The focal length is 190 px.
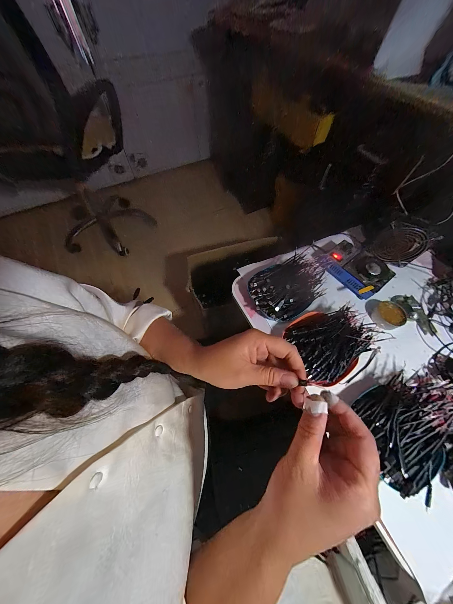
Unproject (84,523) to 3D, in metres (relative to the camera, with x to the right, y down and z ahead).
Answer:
(-0.110, 0.173, 0.151)

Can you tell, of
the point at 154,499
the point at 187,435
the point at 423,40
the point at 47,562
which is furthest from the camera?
the point at 423,40

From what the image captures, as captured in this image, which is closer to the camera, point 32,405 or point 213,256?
point 32,405

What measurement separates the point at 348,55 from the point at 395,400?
75.6 cm

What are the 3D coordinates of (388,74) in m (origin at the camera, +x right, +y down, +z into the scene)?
(0.427, -0.598, 0.511)

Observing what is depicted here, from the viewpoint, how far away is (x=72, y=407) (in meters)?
0.17

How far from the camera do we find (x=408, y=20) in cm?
41.9

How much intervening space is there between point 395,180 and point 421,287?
1.101 feet

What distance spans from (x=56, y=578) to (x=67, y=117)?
34.96 inches

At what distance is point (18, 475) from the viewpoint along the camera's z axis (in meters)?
0.13

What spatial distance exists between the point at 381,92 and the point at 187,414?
88.7cm

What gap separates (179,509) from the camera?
210mm

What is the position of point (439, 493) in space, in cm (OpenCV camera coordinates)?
(39.3, 35.3, 35.8)

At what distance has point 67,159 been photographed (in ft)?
2.38

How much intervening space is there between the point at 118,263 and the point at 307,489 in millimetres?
1464

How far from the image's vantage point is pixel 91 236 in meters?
1.17

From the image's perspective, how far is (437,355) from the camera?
42.6cm

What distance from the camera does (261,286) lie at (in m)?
0.43

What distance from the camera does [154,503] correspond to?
198 millimetres

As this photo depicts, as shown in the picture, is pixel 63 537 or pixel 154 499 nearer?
pixel 63 537

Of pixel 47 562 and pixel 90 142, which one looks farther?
pixel 90 142

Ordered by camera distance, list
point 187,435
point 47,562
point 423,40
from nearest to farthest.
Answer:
point 47,562 < point 187,435 < point 423,40

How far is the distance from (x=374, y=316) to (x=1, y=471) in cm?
60.0
